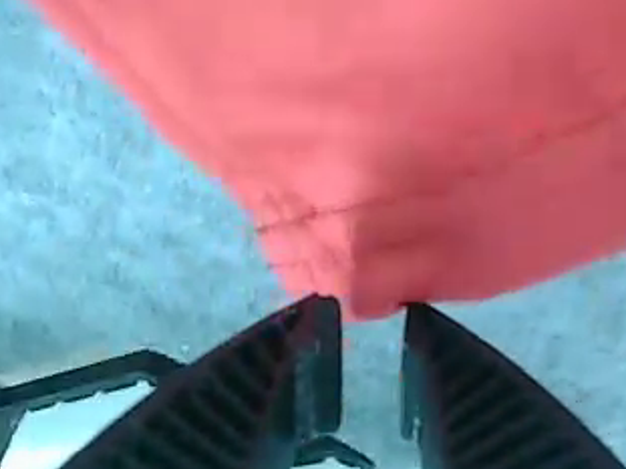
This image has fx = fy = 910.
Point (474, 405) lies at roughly 11 cm from the camera.
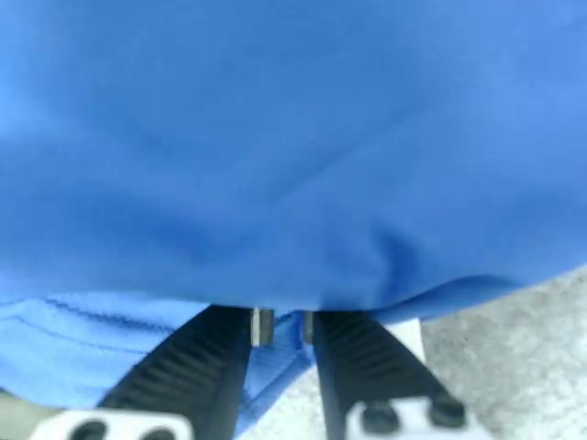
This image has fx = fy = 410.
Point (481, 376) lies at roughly 14 cm from the camera.
